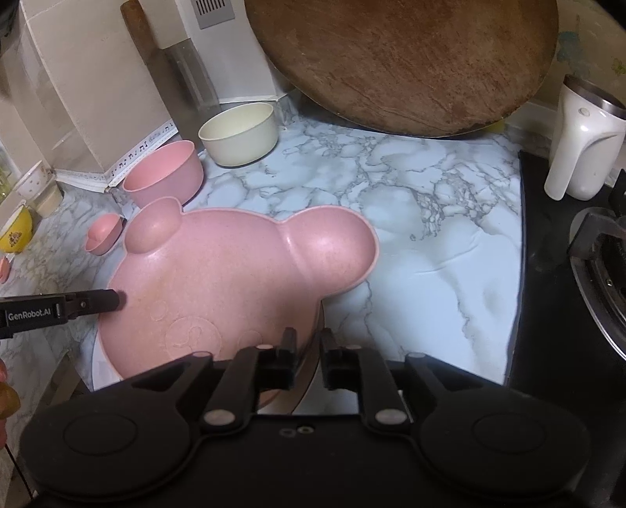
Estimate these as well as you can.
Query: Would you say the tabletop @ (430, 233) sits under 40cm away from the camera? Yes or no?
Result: Yes.
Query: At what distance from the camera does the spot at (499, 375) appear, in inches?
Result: That's 6.5in.
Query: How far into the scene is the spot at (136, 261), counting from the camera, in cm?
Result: Close to 23.5cm.
